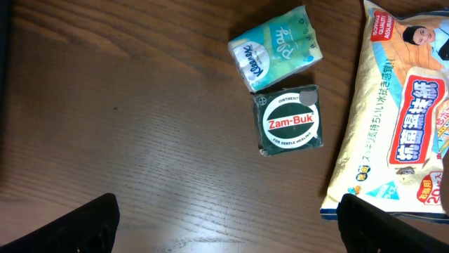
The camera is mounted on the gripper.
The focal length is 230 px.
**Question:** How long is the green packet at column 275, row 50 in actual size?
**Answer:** ~76 millimetres.

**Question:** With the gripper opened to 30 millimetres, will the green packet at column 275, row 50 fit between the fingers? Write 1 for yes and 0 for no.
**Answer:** 0

